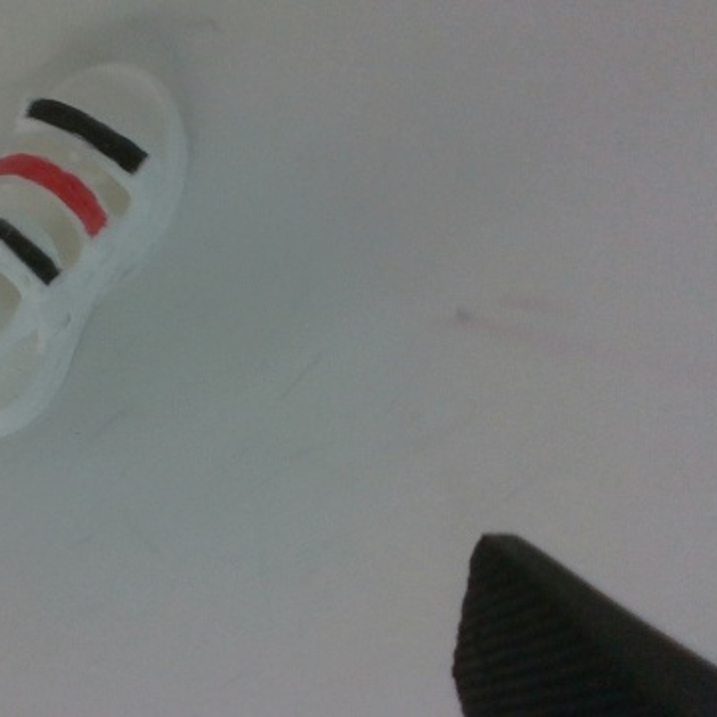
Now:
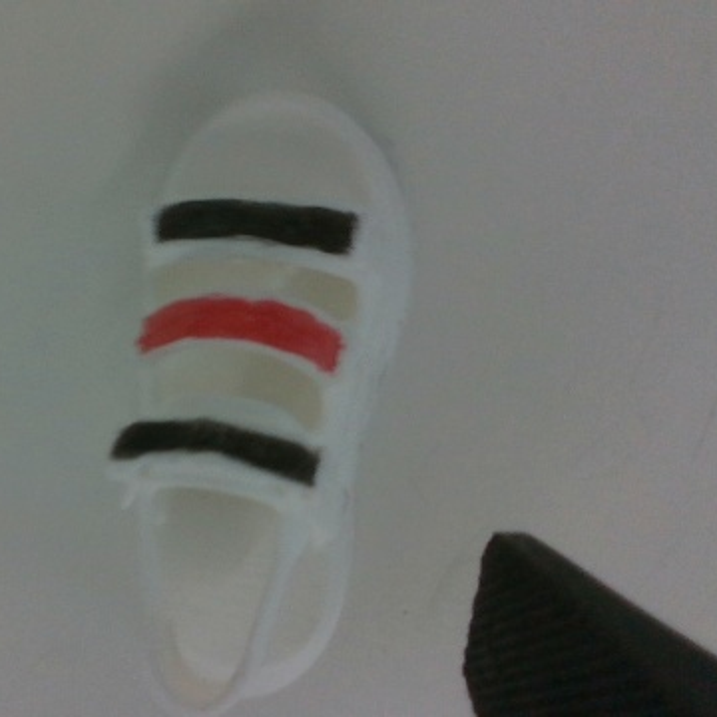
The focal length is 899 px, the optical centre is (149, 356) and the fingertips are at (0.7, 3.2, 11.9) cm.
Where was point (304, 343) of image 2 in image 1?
[83, 210]
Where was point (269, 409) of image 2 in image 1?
[46, 237]
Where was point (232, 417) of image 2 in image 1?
[20, 227]
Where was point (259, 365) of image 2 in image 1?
[52, 211]
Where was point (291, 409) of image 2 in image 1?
[59, 246]
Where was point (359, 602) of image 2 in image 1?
[52, 413]
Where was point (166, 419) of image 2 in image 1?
out of view
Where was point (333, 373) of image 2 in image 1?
[93, 238]
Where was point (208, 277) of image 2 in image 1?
[47, 150]
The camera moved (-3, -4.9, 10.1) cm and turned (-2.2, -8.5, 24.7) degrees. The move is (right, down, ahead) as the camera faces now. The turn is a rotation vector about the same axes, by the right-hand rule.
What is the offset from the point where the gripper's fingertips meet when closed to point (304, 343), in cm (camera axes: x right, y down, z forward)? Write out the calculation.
Same point in image 1: (83, 210)
Lens distortion: small
With the camera's turn undone = (83, 210) rotated by (2.2, 8.5, -24.7) degrees = (150, 189)
Disparity in x = 150 - 304 = -154 px
Pixels from centre = 150 - 149 = 1 px
Depth = (focal length * move right - pixels from centre * move ahead) / disparity = (899 * (-3) - 1 * 10.1) / (-154) = (-2697 - 10.1) / (-154) = -2707.1 / (-154) = 17.6 cm
Right of the camera = (x - centre x) * depth / focal length = (304 - 149) * 17.6 / 899 = 3.0 cm
Down from the camera = (y - centre y) * depth / focal length = (343 - 356) * 17.6 / 899 = -0.3 cm
From the fingertips = (right, down, depth) - fingertips = (3.0, -0.3, 17.6) - (0.7, 3.2, 11.9) = (2.3, -3.5, 5.7) cm
Between the fingers? no
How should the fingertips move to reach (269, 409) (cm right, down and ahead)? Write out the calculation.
Same point in image 1: (46, 237)
Lens distortion: small
With the camera's turn undone = (46, 237) rotated by (2.2, 8.5, -24.7) degrees = (128, 230)
Disparity in y = 230 - 409 = -179 px
Pixels from centre = 230 - 356 = -126 px
Depth = (focal length * move down - pixels from centre * move ahead) / disparity = (899 * (-4.9) - (-126) * 10.1) / (-179) = (-4405.1 - (-1272.6)) / (-179) = -3132.5 / (-179) = 17.5 cm
Right of the camera = (x - centre x) * depth / focal length = (269 - 149) * 17.5 / 899 = 2.3 cm
Down from the camera = (y - centre y) * depth / focal length = (409 - 356) * 17.5 / 899 = 1.0 cm
From the fingertips = (right, down, depth) - fingertips = (2.3, 1.0, 17.5) - (0.7, 3.2, 11.9) = (1.6, -2.2, 5.6) cm
Between the fingers? no
